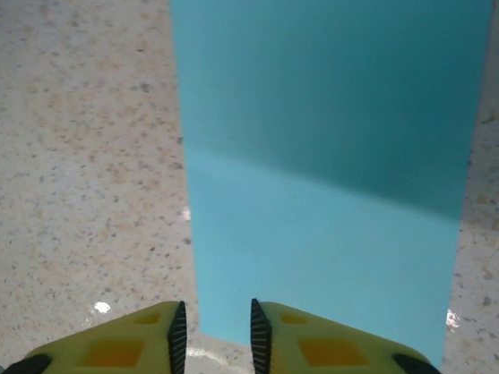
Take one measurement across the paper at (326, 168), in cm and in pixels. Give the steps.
Actual size ≈ 10.4 cm
Endpoints: (187, 168), (467, 168)
Apparent size = 467 − 187 = 280 px
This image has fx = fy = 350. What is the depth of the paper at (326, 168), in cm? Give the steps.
Depth = focal length × actual size ÷ apparent size = 350 × 10.4 ÷ 280 = 13.0 cm
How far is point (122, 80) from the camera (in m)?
0.17
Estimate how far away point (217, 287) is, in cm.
16.8
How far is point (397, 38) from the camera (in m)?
0.11
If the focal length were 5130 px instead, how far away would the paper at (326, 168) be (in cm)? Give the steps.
Depth = focal length × actual size ÷ apparent size = 5130 × 10.4 ÷ 280 = 190.5 cm
